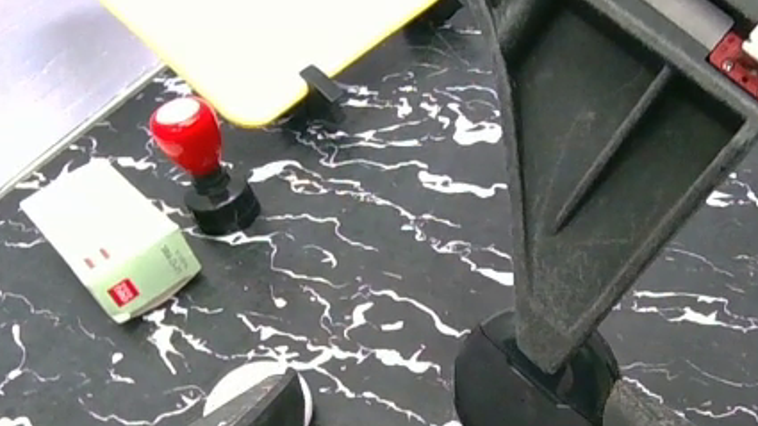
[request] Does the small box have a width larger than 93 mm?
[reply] No
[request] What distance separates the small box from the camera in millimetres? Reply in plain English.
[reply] I'd say 365 mm.
